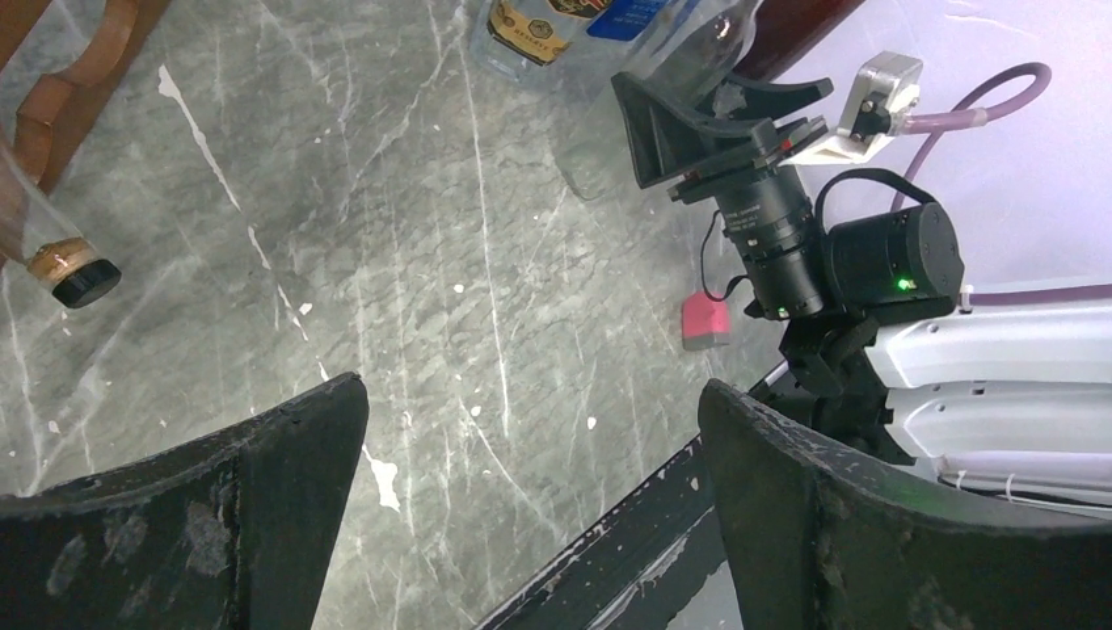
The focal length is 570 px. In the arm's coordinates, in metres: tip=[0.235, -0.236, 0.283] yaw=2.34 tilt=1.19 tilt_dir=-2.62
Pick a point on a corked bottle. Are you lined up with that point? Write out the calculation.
Corked bottle: at (43, 243)
Going straight down, the gripper lands at: (330, 423)
Offset right in the picture ~ -0.154 m
Offset up in the picture ~ 0.080 m
Picture right, in the arm's axes = (cos(yaw), sin(yaw)) = (cos(2.34), sin(2.34)) = (-0.696, 0.718)
Picture up, in the arm's axes = (-sin(yaw), cos(yaw)) = (-0.718, -0.696)
Move = offset right * picture right + offset up * picture up = -0.154 * (-0.696, 0.718) + 0.080 * (-0.718, -0.696) = (0.050, -0.166) m
New position = tip + move = (0.235, -0.236) + (0.050, -0.166) = (0.285, -0.402) m
Length of the move = sqrt(0.050**2 + (-0.166)**2) = 0.173 m
Lined up (within 0.02 m)? 0.173 >= 0.02, so no
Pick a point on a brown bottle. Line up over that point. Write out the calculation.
Brown bottle: at (804, 29)
Going straight down, the gripper lands at: (330, 423)
Offset right in the picture ~ 0.263 m
Offset up in the picture ~ 0.287 m
Picture right, in the arm's axes = (cos(yaw), sin(yaw)) = (cos(2.34), sin(2.34)) = (-0.696, 0.718)
Picture up, in the arm's axes = (-sin(yaw), cos(yaw)) = (-0.718, -0.696)
Move = offset right * picture right + offset up * picture up = 0.263 * (-0.696, 0.718) + 0.287 * (-0.718, -0.696) = (-0.389, -0.011) m
New position = tip + move = (0.235, -0.236) + (-0.389, -0.011) = (-0.154, -0.247) m
Length of the move = sqrt((-0.389)**2 + (-0.011)**2) = 0.389 m
Lined up before moving (within 0.02 m)? 0.389 >= 0.02, so no
